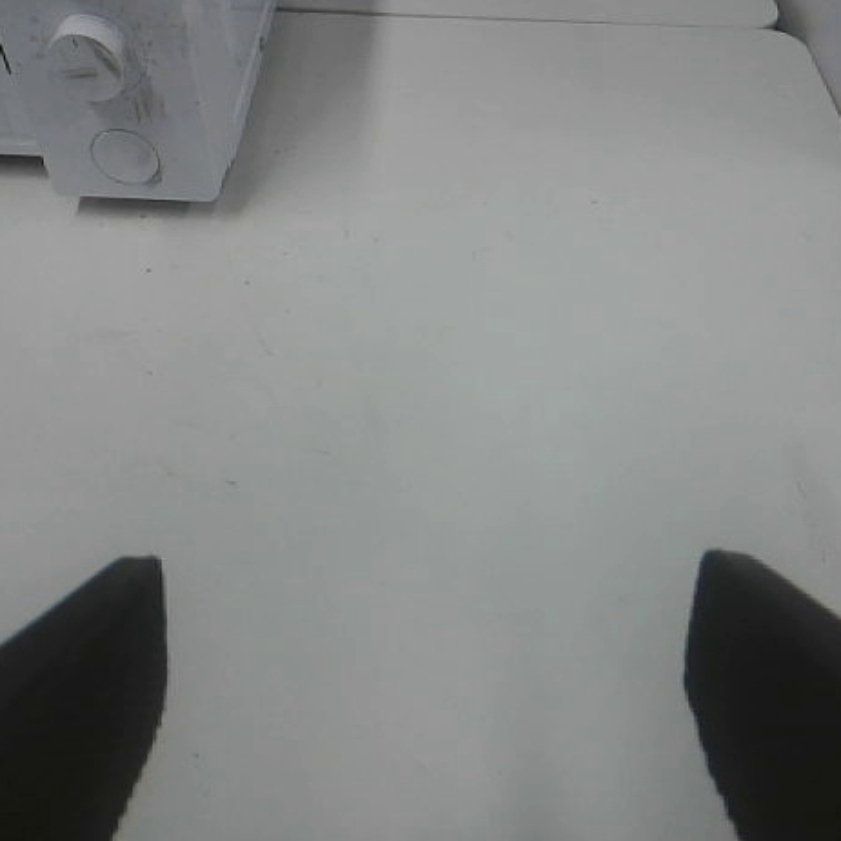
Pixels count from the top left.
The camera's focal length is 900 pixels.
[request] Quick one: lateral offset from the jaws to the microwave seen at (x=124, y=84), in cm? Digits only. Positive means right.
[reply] -14.0
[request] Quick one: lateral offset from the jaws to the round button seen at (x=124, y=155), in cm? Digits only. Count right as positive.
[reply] -15.7
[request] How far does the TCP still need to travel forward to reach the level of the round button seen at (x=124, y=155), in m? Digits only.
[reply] 0.409
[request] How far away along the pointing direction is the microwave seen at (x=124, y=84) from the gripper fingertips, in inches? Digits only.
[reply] 14.5
